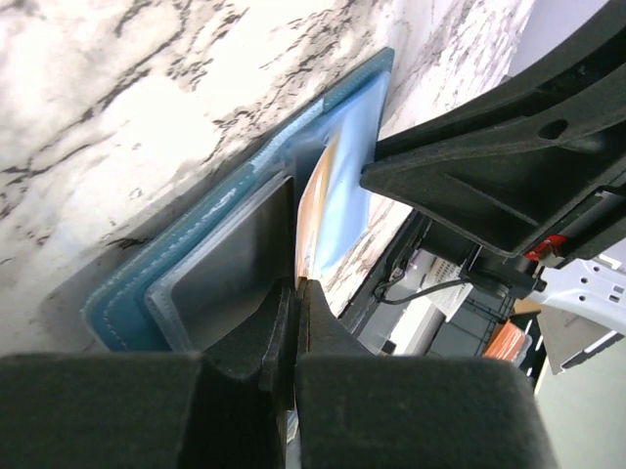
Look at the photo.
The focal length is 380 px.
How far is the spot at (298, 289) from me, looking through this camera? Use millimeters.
Its depth is about 127 millimeters.

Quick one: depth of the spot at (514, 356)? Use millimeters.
Roughly 2404 millimeters.

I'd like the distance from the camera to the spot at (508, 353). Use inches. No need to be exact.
95 inches from the camera.

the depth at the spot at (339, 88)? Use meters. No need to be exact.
About 0.14 meters.

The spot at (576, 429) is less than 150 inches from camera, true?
Yes.

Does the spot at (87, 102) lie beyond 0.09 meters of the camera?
No.

